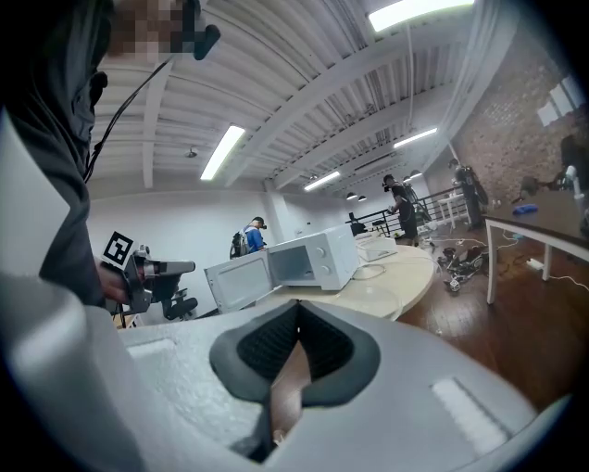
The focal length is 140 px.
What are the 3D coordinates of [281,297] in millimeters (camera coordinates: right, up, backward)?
(-64, -309, -672)

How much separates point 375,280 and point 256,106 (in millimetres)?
2467

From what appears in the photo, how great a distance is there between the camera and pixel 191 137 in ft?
5.402

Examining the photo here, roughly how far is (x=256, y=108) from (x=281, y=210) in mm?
2840

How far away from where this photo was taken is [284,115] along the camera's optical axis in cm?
166.0

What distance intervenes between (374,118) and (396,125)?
3.662ft

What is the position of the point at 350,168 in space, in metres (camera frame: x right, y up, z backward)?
(1.918, 2.324, -4.293)

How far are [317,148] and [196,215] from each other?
10.403ft

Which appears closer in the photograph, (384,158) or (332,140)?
(332,140)

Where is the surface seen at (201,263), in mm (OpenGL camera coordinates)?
(-1922, -579, -2563)

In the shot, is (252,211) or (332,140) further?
(252,211)

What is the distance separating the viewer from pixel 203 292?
8.037 feet

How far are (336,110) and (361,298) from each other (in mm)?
2919

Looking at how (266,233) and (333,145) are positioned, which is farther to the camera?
(266,233)

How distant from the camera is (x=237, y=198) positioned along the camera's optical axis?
134.03 inches

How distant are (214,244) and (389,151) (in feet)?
18.019

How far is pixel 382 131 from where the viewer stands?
269.5 centimetres

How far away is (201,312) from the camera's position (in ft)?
7.593

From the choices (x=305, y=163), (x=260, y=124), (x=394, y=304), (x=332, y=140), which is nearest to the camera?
(x=394, y=304)

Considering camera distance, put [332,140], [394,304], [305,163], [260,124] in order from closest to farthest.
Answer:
[394,304] → [260,124] → [332,140] → [305,163]

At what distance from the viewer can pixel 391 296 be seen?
37.1 cm

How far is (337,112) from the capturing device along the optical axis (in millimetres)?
1974

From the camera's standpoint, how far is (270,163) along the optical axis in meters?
3.270
